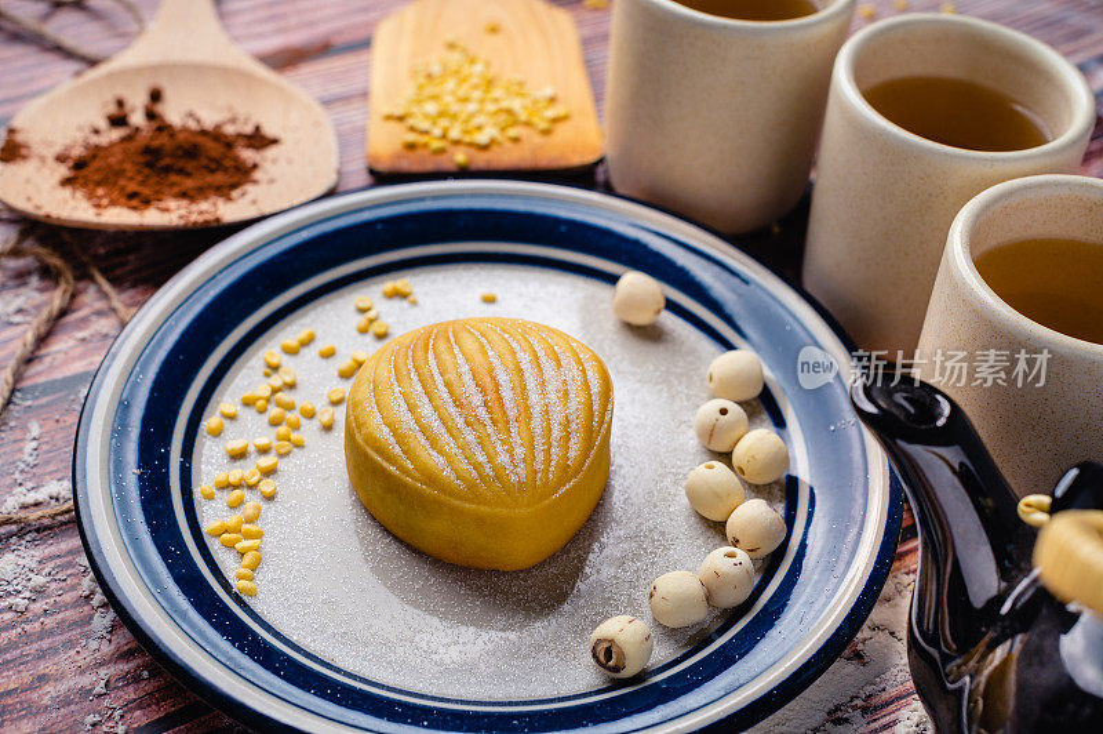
The beige ceramic cup at (914, 171) is it farther from camera than the brown powder pile at (162, 160)? Write 1 for yes and 0 for no.
0
Distance between the beige ceramic cup at (914, 171) and the spot at pixel (454, 235) please
(Unit: centimetres)
12.6 centimetres
Depth to the spot at pixel (97, 257), please. (Unit: centimetres)
40.7 centimetres
How far is the brown powder pile at (162, 160) away from the spot at pixel (579, 226), in centimetres?
11.9 centimetres
Out of the spot at pixel (579, 226) and the spot at pixel (477, 595), which is closer in?
the spot at pixel (477, 595)
Would you say the spot at pixel (454, 235) lies more than 83 centimetres from where the camera is? Write 1 for yes and 0 for no.
0
